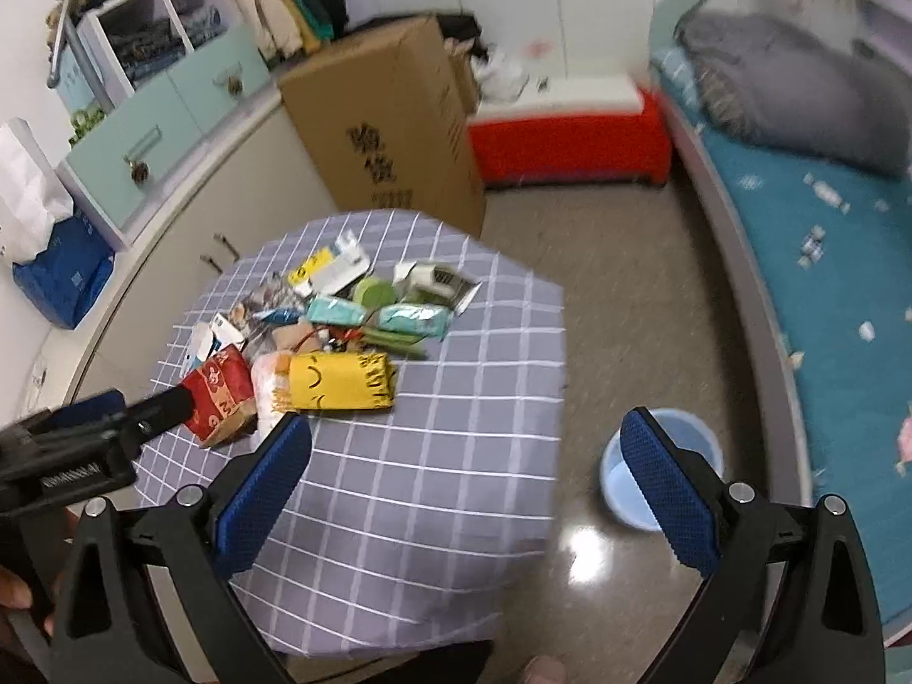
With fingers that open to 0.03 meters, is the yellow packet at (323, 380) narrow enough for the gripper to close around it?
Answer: no
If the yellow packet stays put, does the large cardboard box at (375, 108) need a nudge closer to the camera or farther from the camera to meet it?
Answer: closer
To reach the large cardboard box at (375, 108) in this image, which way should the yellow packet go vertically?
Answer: up
